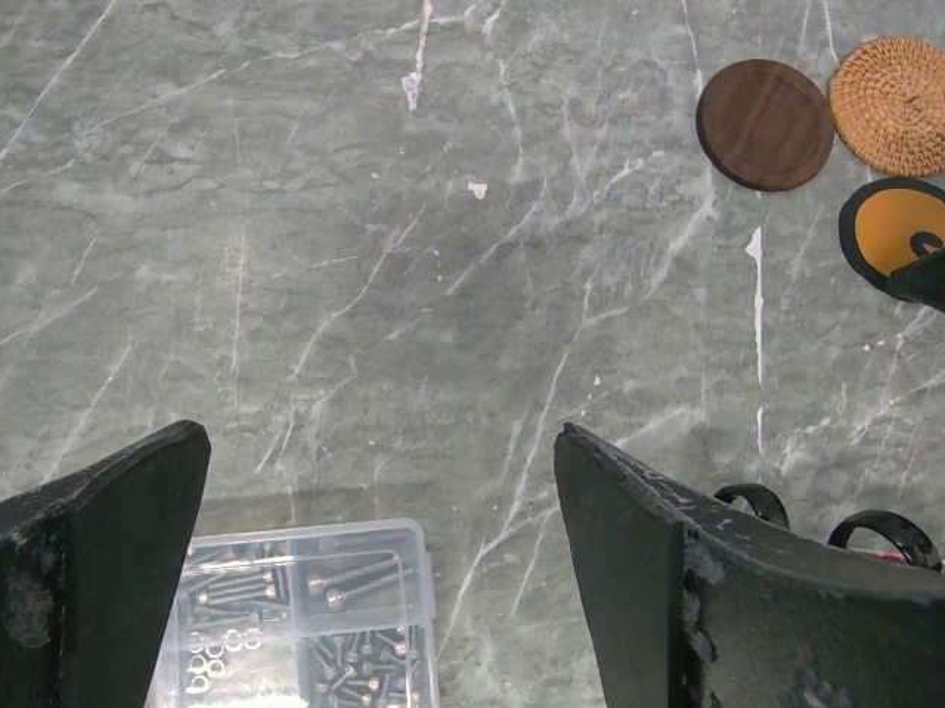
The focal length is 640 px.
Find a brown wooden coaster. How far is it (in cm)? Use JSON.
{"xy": [762, 114], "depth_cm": 40.7}
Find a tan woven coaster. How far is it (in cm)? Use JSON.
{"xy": [902, 92], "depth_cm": 41.8}
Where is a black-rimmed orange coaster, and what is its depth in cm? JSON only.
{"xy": [902, 217], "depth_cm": 40.4}
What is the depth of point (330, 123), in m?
0.393
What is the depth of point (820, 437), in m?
0.379
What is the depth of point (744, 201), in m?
0.402
